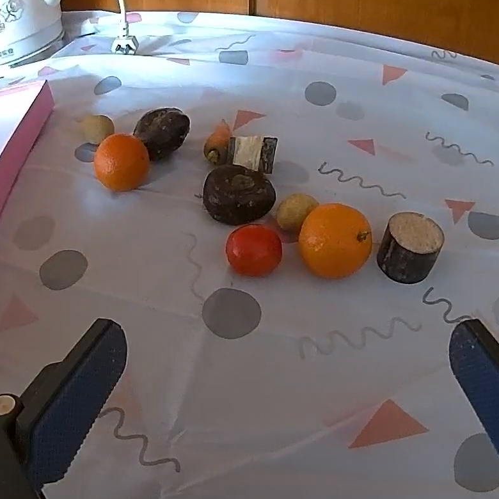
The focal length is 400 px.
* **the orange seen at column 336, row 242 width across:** 0.038 meters
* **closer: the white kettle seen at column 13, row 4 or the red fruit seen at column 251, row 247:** The red fruit
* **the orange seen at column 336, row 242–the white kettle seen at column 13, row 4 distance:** 0.501 meters
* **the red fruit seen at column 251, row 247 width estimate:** 0.030 meters
